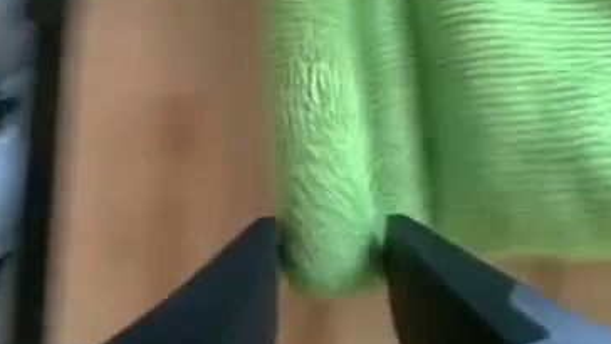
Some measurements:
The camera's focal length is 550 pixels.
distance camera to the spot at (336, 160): 4 inches
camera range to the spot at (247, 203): 6 inches
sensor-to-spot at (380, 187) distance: 4 inches
